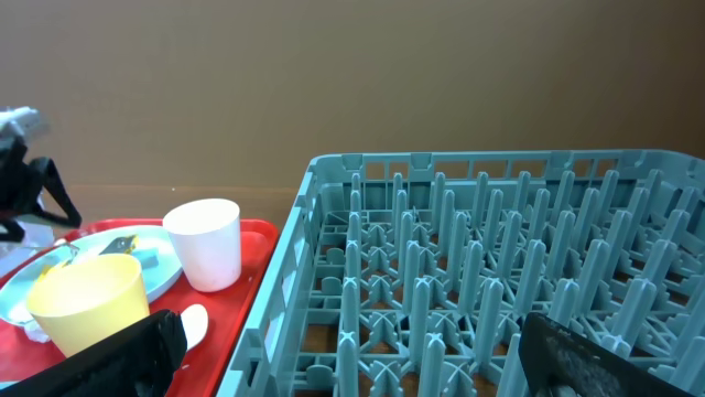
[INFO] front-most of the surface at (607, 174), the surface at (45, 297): The surface at (45, 297).
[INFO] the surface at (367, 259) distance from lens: 41.4 centimetres.
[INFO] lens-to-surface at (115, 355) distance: 6.9 centimetres.
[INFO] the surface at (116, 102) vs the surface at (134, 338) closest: The surface at (134, 338).
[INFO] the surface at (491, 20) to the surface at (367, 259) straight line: 39.9 centimetres.
